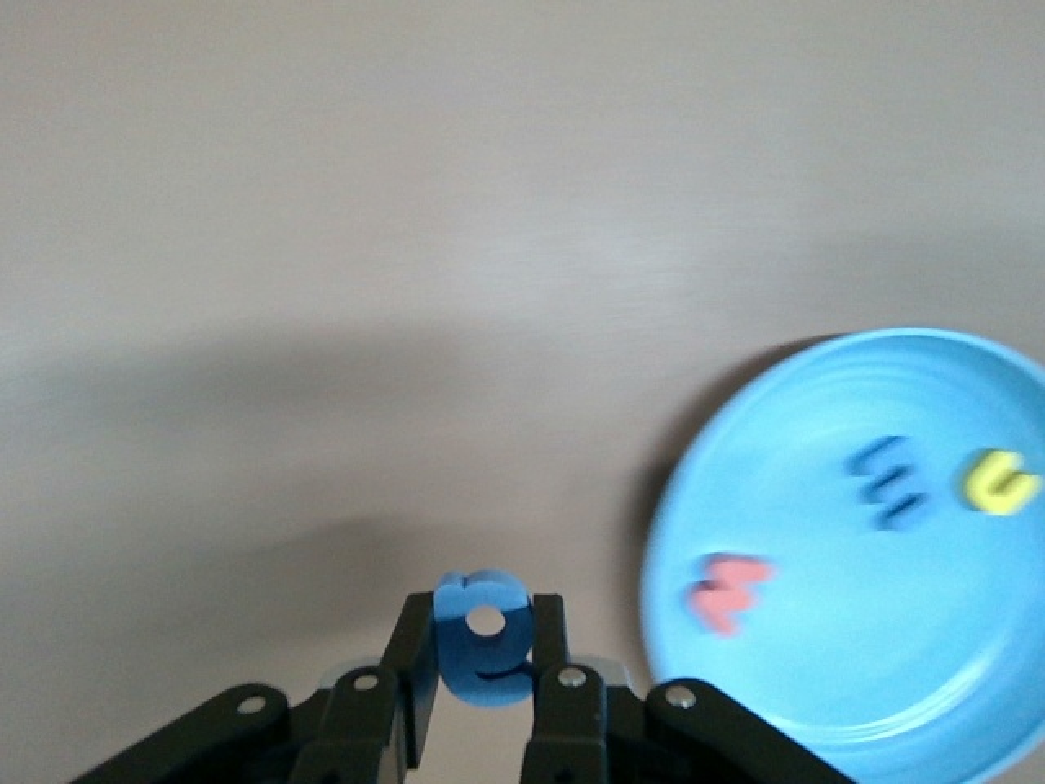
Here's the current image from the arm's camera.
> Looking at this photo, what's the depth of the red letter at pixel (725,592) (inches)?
10.1
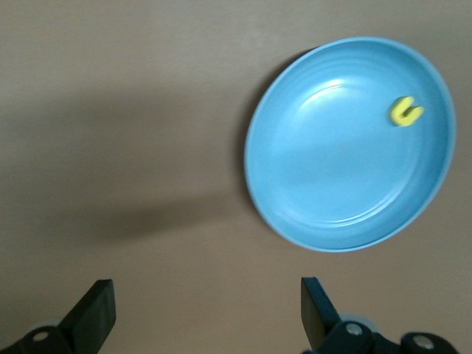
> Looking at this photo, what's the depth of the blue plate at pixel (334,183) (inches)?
12.3
